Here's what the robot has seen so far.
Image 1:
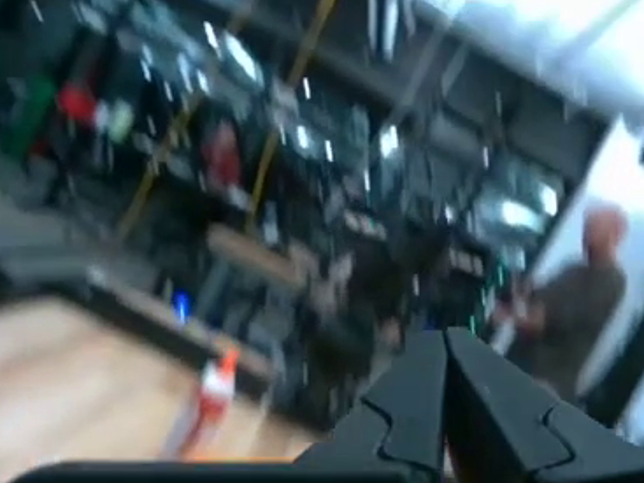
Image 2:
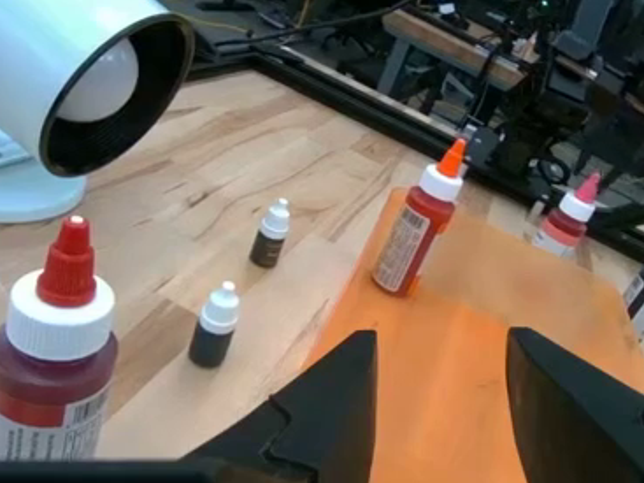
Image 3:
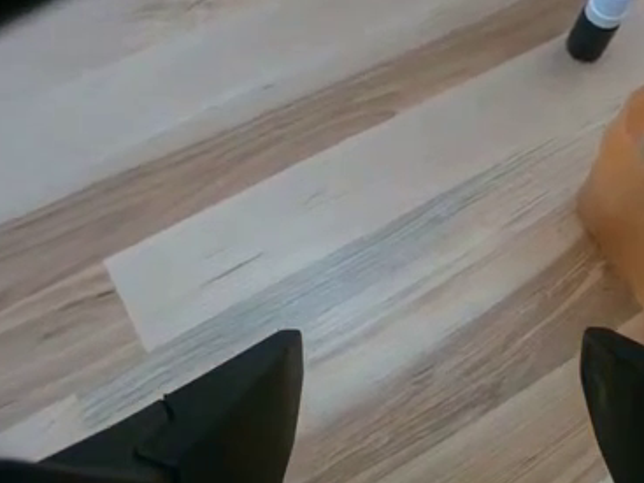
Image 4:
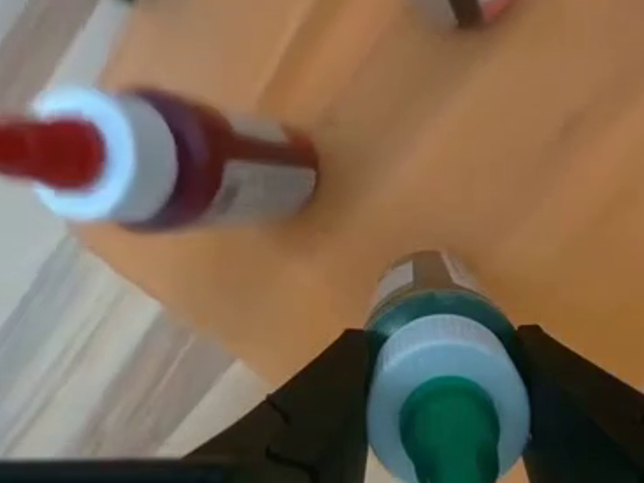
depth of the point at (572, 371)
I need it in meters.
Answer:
Depth: 0.08m.
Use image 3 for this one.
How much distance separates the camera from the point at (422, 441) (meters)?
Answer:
That's 0.21m.
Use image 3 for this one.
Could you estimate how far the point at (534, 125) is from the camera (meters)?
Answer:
About 0.26m.
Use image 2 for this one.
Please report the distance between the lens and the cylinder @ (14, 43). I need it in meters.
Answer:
Roughly 0.28m from the viewpoint.
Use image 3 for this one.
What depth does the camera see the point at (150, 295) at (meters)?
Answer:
Close to 0.24m.
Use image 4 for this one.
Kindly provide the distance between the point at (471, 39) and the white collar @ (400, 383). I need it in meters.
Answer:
That's roughly 0.14m.
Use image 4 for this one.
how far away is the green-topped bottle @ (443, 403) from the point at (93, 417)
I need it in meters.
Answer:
Best guess: 0.21m.
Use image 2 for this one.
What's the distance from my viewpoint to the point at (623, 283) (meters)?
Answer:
It's 0.61m away.
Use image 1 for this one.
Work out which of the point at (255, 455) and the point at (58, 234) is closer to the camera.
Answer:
The point at (255, 455) sits closer.
